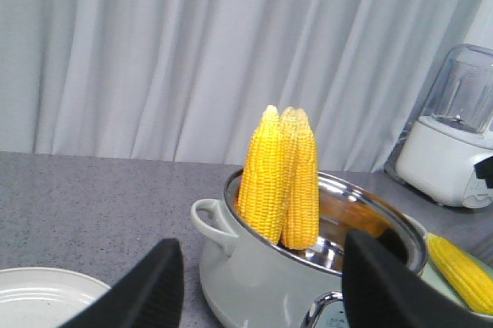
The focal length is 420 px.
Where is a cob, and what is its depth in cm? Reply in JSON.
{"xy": [484, 296], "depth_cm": 60.3}
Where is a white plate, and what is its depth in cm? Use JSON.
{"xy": [40, 297], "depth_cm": 41.7}
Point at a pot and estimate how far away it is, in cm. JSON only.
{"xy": [274, 294], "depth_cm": 39.4}
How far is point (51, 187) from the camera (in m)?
0.619
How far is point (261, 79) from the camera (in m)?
0.841
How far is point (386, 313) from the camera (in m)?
0.087
